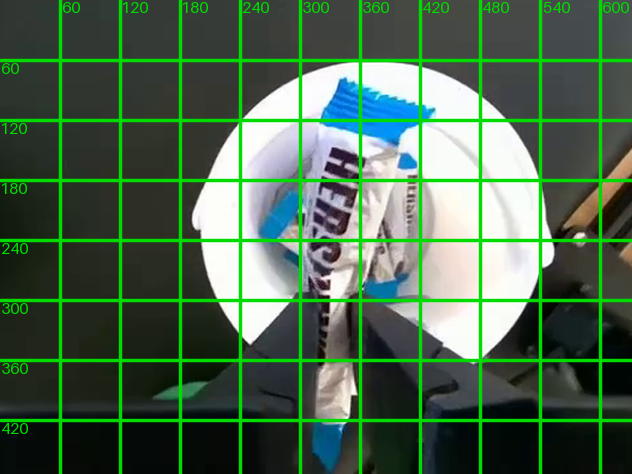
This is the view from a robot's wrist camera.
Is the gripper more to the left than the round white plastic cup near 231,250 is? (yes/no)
No.

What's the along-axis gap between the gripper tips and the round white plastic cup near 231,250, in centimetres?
9.0

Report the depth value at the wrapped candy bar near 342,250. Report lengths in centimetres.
9.5

